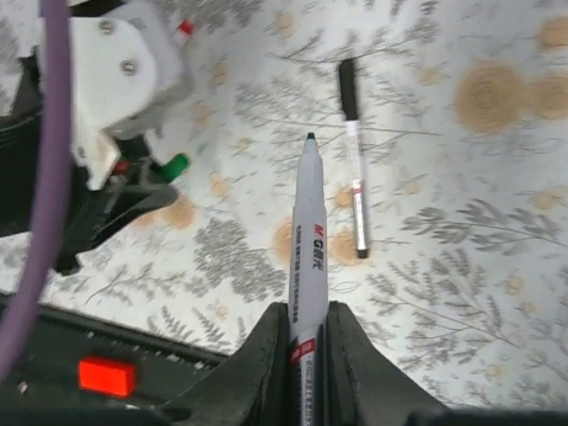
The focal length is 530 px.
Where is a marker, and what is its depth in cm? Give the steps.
Pixel: (347, 67)
Edges: (345, 61), (363, 257)
Apparent span = sqrt((363 - 345)**2 + (257 - 61)**2) = 197 px
True span ~ 13.9 cm
Distance = focal length * true span / apparent span = 530 * 13.9 / 197 = 37.4 cm
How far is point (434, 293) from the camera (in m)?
0.393
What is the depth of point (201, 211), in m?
0.434
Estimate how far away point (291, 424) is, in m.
0.110
